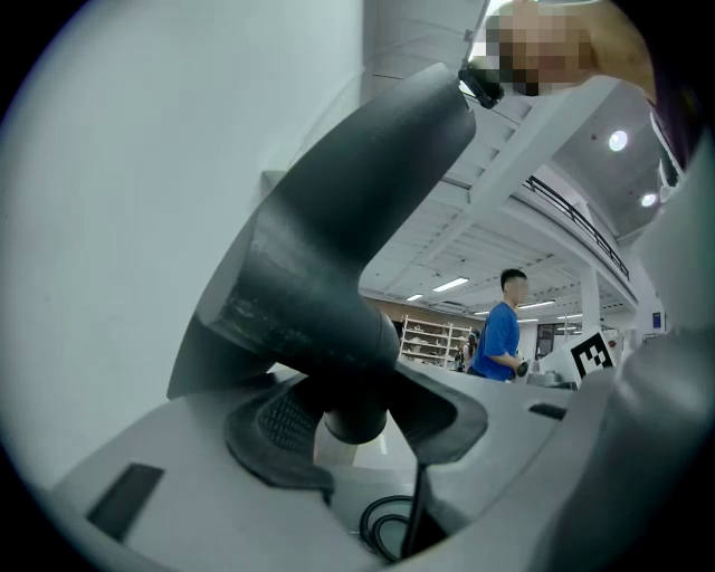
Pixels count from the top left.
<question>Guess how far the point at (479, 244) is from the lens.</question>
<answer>221.2 cm</answer>
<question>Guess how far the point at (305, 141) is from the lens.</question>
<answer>30.6 cm</answer>
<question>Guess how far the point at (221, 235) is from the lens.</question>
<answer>18.1 cm</answer>
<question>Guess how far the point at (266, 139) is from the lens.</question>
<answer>19.5 cm</answer>
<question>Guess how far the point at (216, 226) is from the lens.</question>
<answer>16.8 cm</answer>
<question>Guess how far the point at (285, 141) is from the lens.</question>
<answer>24.2 cm</answer>
